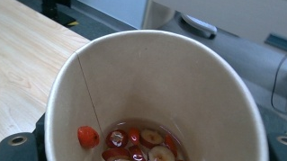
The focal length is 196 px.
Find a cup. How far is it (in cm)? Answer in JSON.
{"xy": [158, 116], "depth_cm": 14.1}
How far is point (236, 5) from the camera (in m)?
1.110
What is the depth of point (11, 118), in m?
0.296
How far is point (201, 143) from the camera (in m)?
0.102
